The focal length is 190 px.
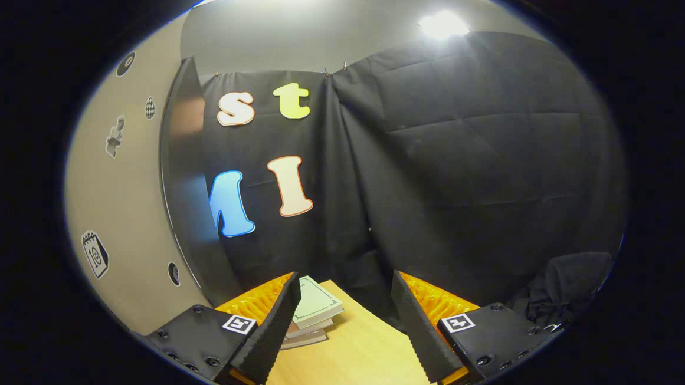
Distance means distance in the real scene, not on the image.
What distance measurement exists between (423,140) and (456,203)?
325mm

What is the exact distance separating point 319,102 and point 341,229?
0.81m

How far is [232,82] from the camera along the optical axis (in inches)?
28.29

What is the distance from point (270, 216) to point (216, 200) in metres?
0.25

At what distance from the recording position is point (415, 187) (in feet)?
2.57

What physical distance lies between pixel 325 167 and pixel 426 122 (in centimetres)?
53.3

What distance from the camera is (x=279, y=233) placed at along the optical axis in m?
0.79

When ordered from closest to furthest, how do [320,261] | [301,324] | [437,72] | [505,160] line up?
[301,324]
[505,160]
[437,72]
[320,261]

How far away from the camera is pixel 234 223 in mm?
687

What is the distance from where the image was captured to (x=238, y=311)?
7.6 centimetres

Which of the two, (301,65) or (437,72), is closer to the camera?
(437,72)

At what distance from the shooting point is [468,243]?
2.115 feet

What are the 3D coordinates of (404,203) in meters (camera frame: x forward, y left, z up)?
(0.819, -0.280, -0.053)

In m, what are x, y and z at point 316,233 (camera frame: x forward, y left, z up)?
(0.888, 0.126, -0.223)

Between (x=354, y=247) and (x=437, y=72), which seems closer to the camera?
(x=437, y=72)

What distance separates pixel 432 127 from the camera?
2.237 feet

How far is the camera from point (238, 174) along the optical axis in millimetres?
723

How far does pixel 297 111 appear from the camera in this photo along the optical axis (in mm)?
914

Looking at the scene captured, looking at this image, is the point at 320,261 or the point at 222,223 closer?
the point at 222,223

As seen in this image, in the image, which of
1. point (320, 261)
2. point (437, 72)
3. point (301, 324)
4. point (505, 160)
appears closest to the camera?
point (301, 324)

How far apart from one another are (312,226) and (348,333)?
1.871 feet

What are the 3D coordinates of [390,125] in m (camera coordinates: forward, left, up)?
(0.810, -0.223, 0.353)

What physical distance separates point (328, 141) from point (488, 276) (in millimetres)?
1082
